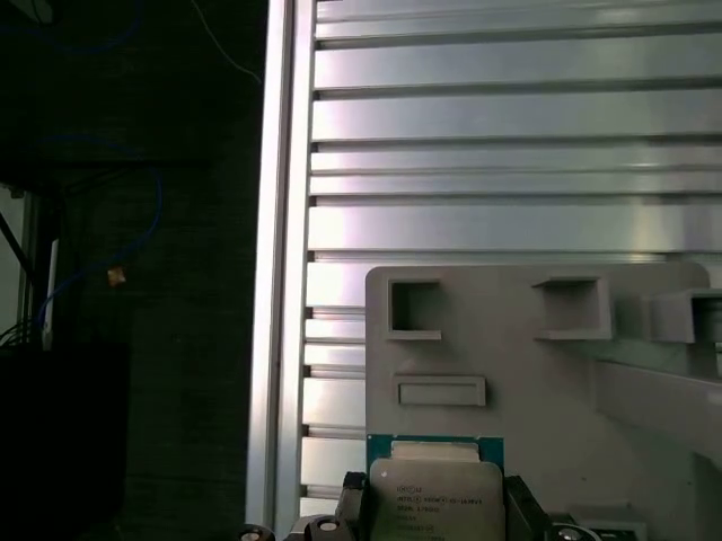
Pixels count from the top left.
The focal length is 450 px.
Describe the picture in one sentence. A gripper holds a silvery computer processor with a green edge above a grey plastic fixture on a ribbed metal surface, with a dark floor and a blue cable to the left.
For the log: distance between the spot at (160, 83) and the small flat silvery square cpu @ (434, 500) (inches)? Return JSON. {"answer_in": 58}
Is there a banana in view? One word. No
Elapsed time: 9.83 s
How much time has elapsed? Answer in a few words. 9.83 s
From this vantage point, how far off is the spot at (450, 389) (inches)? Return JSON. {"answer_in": 11}
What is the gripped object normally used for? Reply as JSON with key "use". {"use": "processing instructions in a computer"}
